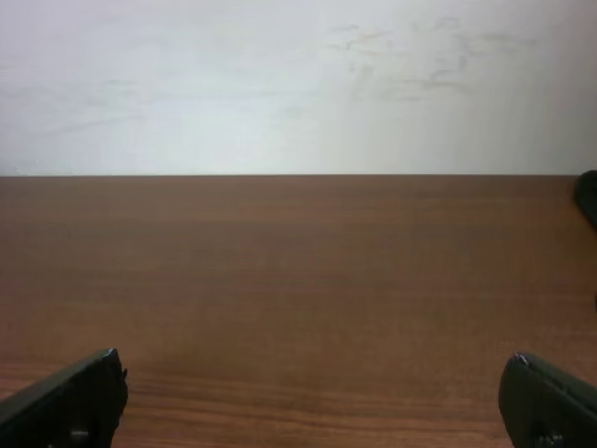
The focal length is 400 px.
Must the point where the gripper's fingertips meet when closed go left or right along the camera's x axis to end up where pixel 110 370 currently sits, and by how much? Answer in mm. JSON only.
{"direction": "left", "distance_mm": 44}

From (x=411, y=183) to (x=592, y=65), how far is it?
0.900ft

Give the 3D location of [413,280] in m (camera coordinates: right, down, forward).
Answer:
(0.112, 0.055, 0.389)

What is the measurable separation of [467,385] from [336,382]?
0.093 metres

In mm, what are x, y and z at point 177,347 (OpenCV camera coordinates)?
(-99, 101, 333)

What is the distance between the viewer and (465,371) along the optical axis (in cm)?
29.4

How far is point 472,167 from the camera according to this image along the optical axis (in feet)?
1.945

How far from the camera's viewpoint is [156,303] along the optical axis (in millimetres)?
386

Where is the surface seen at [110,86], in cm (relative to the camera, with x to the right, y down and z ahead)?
(-27.6, -20.2, 59.7)

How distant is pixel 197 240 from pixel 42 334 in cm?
17.7

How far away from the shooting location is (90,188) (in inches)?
24.77

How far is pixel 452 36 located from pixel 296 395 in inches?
18.55

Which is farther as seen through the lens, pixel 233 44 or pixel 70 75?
pixel 70 75

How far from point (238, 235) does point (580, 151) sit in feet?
1.632

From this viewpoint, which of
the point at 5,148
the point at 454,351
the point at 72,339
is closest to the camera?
the point at 454,351

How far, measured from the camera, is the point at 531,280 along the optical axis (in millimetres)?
379

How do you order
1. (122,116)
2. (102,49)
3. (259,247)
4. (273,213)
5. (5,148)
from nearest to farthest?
(259,247)
(273,213)
(102,49)
(122,116)
(5,148)

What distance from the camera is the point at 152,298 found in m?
0.392

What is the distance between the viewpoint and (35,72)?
0.600 metres

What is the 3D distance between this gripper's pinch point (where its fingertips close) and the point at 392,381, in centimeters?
22.2

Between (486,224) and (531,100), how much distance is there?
0.205 meters

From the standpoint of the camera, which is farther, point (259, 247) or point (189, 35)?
point (189, 35)

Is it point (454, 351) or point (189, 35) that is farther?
point (189, 35)

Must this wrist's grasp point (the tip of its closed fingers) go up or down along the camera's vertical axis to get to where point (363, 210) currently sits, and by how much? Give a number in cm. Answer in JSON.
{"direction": "up", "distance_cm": 5.1}

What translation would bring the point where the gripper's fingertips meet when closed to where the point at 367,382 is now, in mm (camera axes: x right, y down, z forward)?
(47, 81, 197)

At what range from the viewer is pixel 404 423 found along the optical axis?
0.859 ft

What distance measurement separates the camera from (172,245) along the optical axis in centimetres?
47.1
